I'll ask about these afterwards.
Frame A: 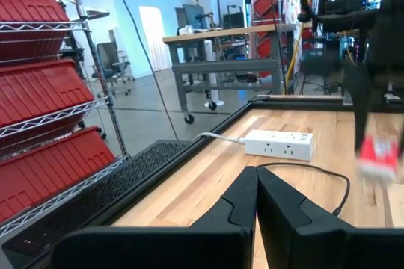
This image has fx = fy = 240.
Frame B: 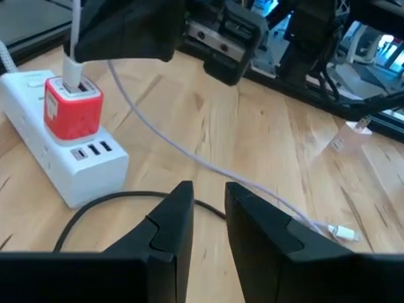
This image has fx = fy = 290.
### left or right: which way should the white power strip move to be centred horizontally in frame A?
left

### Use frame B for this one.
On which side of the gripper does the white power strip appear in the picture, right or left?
left

